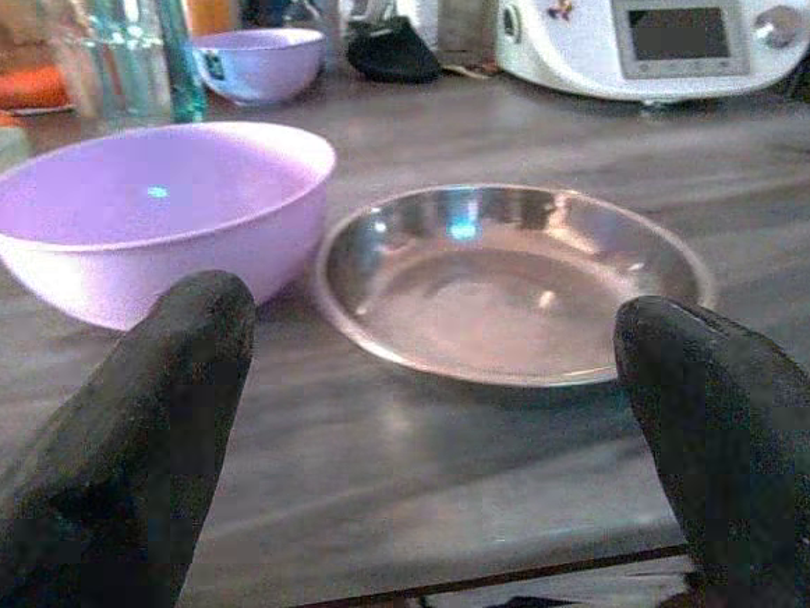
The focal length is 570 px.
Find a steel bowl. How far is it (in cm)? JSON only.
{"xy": [478, 283], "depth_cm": 26.4}
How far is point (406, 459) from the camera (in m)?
0.185
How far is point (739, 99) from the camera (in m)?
0.555
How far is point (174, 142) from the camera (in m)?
0.290
